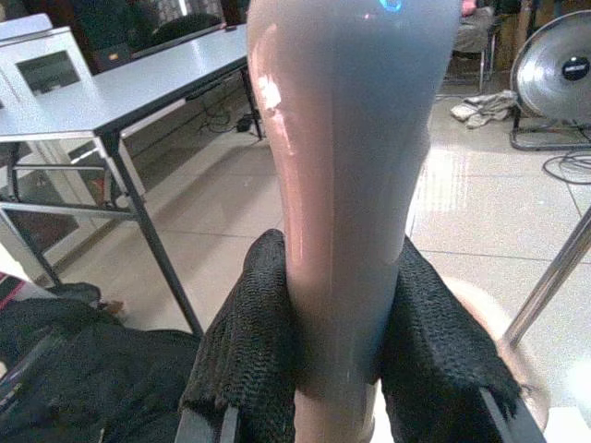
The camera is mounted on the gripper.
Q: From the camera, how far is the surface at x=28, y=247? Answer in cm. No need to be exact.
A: 116 centimetres
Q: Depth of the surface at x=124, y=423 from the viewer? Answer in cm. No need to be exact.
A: 59 centimetres
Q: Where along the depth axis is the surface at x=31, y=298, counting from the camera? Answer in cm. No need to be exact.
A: 92 centimetres
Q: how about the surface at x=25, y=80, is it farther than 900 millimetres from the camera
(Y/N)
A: Y
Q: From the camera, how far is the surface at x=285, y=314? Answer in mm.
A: 64 millimetres
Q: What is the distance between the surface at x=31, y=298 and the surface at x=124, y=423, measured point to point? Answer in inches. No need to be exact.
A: 21 inches
